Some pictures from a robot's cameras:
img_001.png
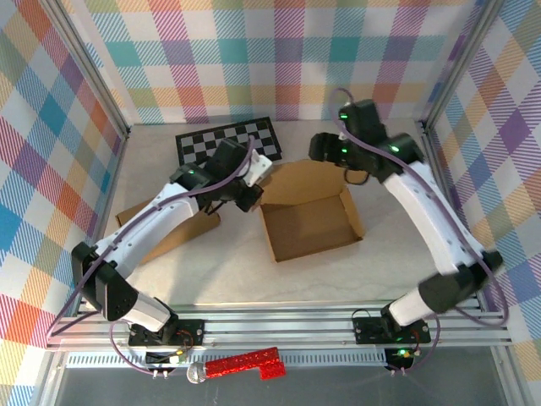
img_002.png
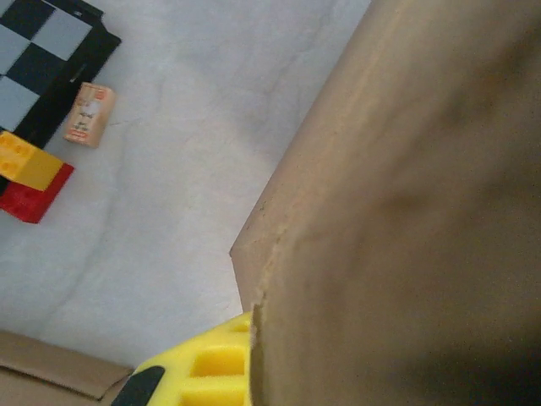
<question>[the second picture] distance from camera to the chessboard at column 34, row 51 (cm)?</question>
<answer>30.1</answer>
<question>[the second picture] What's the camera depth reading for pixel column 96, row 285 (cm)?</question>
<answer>30.3</answer>
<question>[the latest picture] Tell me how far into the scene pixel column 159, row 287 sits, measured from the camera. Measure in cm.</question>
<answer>30.2</answer>
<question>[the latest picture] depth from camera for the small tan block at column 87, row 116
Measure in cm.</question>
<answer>31.8</answer>
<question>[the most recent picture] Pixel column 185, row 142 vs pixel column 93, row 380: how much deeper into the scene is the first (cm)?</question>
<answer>8.1</answer>
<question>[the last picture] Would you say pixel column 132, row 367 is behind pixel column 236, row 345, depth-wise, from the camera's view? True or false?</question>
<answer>true</answer>
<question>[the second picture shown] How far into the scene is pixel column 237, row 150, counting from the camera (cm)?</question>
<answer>32.6</answer>
